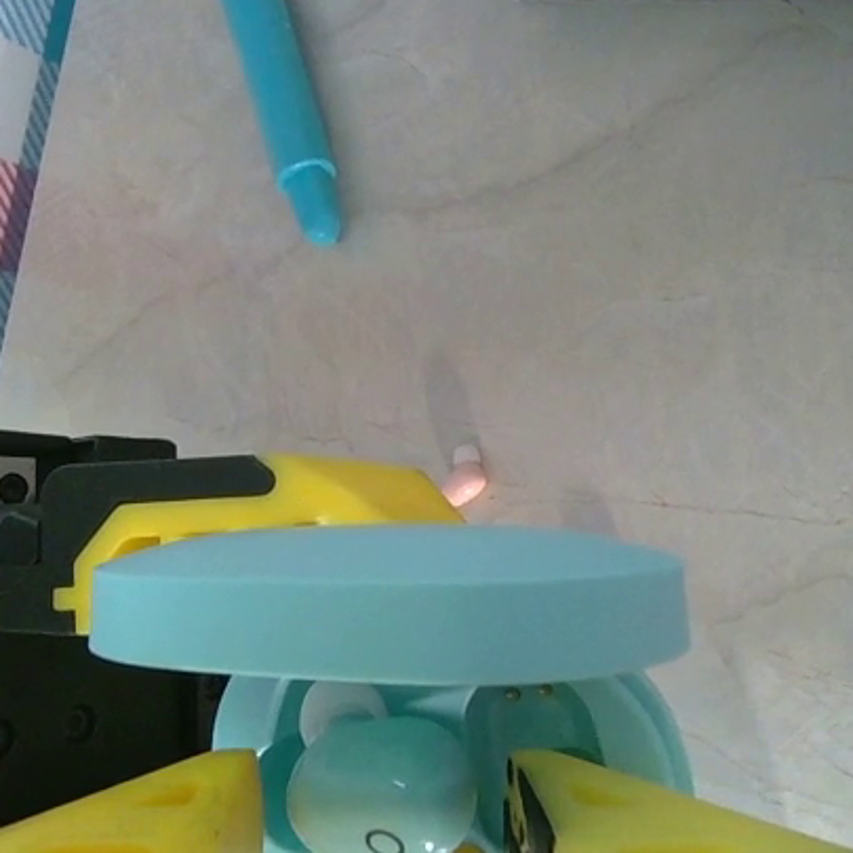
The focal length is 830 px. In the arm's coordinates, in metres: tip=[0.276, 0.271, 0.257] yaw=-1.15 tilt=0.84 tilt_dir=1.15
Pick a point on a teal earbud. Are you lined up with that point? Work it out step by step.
Teal earbud: at (380, 795)
Going straight down, the gripper lands at: (382, 793)
Offset right in the image ≈ 0.003 m
Offset up in the image ≈ 0.001 m
Image right, in the arm's axes = (cos(yaw), sin(yaw)) = (cos(-1.15), sin(-1.15)) = (0.408, -0.913)
Image up, in the arm's axes = (-sin(yaw), cos(yaw)) = (0.913, 0.408)
Move = offset right × image right + offset up × image up = 0.003 × (0.408, -0.913) + 0.001 × (0.913, 0.408) = (0.002, -0.002) m
Goal = tip + move = (0.276, 0.271) + (0.002, -0.002) = (0.278, 0.269) m
Length of the move = √(0.002² + (-0.002)²) = 0.003 m
Lined up (within 0.02 m)? 0.003 < 0.02, so yes
